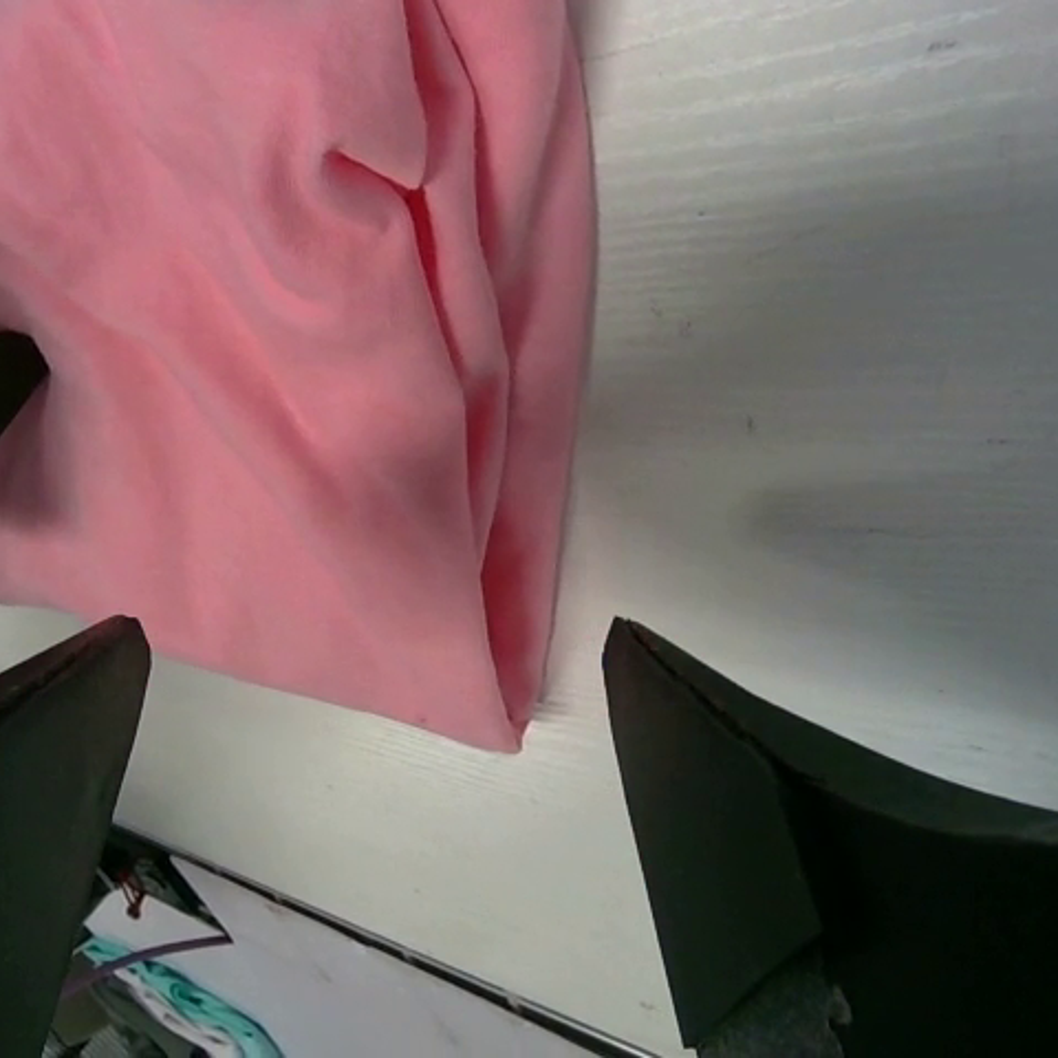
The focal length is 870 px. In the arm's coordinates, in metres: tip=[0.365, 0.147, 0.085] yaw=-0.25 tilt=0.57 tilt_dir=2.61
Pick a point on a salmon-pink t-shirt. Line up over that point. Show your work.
Salmon-pink t-shirt: at (256, 331)
Going straight down, the gripper lands at: (542, 445)
Error right in the picture ≈ -0.057 m
Error up in the picture ≈ 0.024 m
Picture right, in the arm's axes = (cos(yaw), sin(yaw)) = (cos(-0.25), sin(-0.25)) = (0.969, -0.247)
Picture up, in the arm's axes = (-sin(yaw), cos(yaw)) = (0.247, 0.969)
Move = error right * picture right + error up * picture up = -0.057 * (0.969, -0.247) + 0.024 * (0.247, 0.969) = (-0.049, 0.037) m
New position = tip + move = (0.365, 0.147) + (-0.049, 0.037) = (0.316, 0.184) m
Distance to move = sqrt((-0.049)^2 + 0.037^2) = 0.061 m
Lined up before the move (within 0.02 m)? 0.061 >= 0.02, so no
